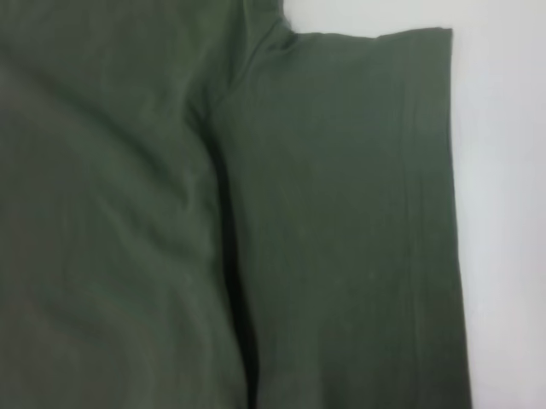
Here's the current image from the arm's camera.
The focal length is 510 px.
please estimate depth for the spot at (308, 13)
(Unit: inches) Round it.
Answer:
approx. 11 inches
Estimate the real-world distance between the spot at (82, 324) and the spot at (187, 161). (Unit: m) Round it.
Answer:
approx. 0.10 metres
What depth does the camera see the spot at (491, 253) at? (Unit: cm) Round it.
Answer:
approx. 21 centimetres
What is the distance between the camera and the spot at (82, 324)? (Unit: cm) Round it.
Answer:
approx. 27 centimetres
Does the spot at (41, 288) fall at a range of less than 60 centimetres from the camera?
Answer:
yes
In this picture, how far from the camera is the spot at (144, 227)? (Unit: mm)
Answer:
approx. 270 millimetres
